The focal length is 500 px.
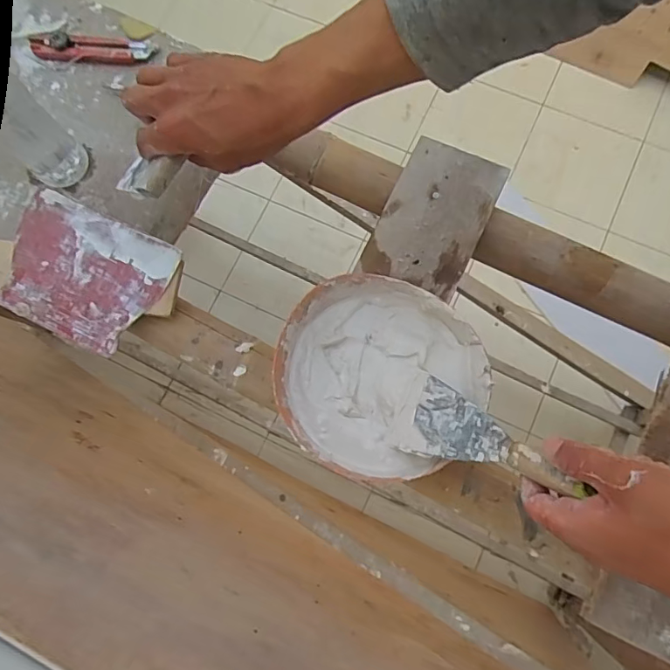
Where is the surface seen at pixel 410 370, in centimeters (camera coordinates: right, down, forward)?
(7.0, 3.3, 46.1)

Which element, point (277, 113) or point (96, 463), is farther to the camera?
point (96, 463)

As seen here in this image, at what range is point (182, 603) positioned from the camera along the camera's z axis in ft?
2.510

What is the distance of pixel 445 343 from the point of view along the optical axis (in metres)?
0.464

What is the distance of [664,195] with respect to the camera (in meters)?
1.823

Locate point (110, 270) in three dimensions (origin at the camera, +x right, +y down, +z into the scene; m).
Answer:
(-0.224, -0.065, 0.500)

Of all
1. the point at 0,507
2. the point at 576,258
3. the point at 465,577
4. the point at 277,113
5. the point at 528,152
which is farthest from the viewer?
the point at 528,152

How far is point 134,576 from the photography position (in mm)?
780

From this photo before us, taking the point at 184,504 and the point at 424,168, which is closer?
the point at 424,168

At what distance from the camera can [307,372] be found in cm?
46.3

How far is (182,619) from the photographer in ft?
2.393

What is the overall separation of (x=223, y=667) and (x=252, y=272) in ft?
4.097

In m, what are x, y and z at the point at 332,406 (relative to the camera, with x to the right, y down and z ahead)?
(-0.002, 0.066, 0.458)

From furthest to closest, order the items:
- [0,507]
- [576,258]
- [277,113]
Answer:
[0,507], [576,258], [277,113]

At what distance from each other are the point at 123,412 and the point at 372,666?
93.0 cm

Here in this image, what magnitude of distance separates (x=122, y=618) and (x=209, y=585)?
7.18 inches

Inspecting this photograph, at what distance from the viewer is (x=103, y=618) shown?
2.164 ft

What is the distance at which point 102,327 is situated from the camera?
19.47 inches

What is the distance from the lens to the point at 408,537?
1426mm

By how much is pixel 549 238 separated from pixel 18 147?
0.533m

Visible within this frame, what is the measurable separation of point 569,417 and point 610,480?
150.2 centimetres

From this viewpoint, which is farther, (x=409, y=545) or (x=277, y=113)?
(x=409, y=545)

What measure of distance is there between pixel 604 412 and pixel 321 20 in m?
1.774
